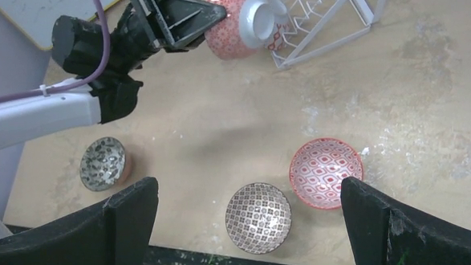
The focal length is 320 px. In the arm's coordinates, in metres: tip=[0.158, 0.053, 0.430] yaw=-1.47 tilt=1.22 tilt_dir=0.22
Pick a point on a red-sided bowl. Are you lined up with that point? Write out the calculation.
Red-sided bowl: pixel (228, 29)
Spot straight below the gripper: (329, 230)
Error right in the picture ≈ -0.085 m
Error up in the picture ≈ 0.239 m
Picture right, in the arm's axes = (cos(yaw), sin(yaw)) = (cos(-1.47), sin(-1.47)) = (0.101, -0.995)
Picture up, in the arm's axes = (-sin(yaw), cos(yaw)) = (0.995, 0.101)
Move = error right × picture right + error up × picture up = -0.085 × (0.101, -0.995) + 0.239 × (0.995, 0.101) = (0.229, 0.109) m
New position = tip + move = (0.158, 0.053) + (0.229, 0.109) = (0.387, 0.162) m
Distance to move = √(0.229² + 0.109²) = 0.254 m
Lined up (within 0.02 m)? 0.254 ≥ 0.02, so no
